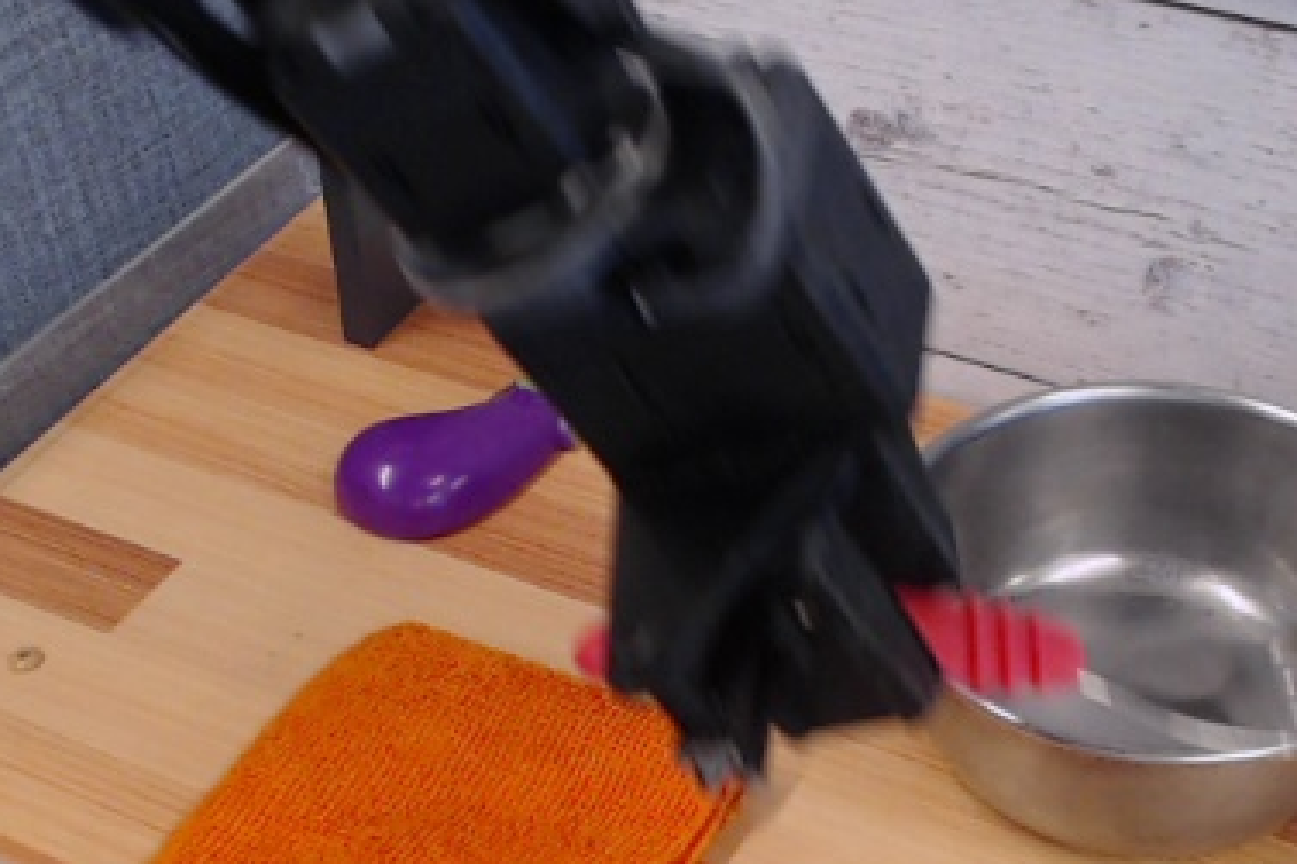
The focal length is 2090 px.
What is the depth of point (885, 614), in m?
0.315
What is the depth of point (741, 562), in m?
0.280
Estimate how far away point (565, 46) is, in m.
0.256
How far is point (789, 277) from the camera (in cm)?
26.0
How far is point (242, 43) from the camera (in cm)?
25.5
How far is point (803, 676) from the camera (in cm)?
32.9
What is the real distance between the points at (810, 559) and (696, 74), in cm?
6.8
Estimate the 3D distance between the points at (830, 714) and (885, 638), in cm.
2.8
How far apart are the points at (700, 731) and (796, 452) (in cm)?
4.0
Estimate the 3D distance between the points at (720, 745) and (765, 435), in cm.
4.3
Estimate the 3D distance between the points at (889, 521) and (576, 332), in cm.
8.4
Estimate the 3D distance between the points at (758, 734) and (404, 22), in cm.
10.6
